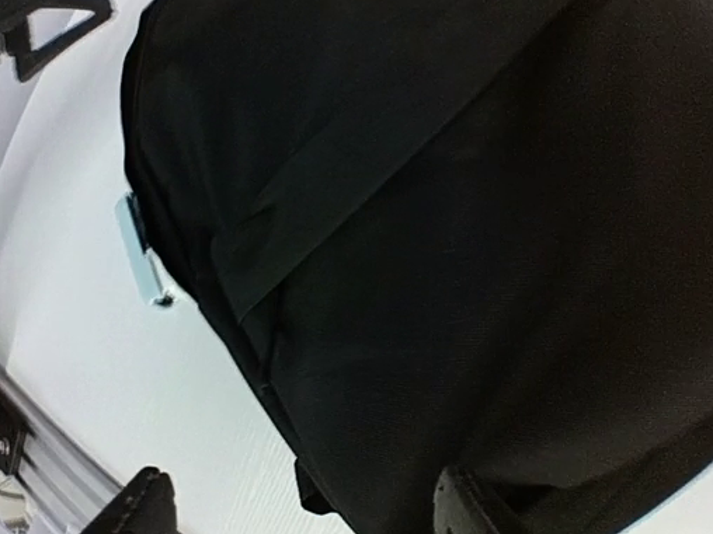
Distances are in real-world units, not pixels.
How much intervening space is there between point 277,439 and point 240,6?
273mm

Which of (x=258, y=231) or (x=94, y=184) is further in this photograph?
(x=94, y=184)

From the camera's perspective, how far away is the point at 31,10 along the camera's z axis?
0.17 meters

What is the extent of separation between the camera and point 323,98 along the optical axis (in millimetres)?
211

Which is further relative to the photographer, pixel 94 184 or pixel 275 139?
pixel 94 184

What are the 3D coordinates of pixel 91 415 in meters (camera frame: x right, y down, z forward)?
(-0.229, 0.134, 0.368)

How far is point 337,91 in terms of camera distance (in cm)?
20.8

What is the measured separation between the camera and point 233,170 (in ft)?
0.74

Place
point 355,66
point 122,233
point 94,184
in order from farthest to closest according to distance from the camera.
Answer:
1. point 94,184
2. point 122,233
3. point 355,66

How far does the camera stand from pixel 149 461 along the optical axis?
13.39 inches

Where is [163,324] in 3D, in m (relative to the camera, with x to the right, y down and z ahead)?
(-0.151, 0.046, 0.357)

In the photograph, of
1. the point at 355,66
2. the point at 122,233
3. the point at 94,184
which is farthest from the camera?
the point at 94,184

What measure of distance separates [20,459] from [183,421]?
222 mm

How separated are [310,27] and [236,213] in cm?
10.0

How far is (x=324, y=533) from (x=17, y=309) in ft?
1.28

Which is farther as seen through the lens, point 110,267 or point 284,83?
point 110,267

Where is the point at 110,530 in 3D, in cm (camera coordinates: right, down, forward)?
(-3.9, 4.4, 6.4)

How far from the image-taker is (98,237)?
15.73 inches

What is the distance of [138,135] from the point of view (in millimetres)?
259

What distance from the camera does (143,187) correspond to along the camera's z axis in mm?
252

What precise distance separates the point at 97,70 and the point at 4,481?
18.45 inches

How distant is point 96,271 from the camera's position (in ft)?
1.29

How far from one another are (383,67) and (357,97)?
0.059ft
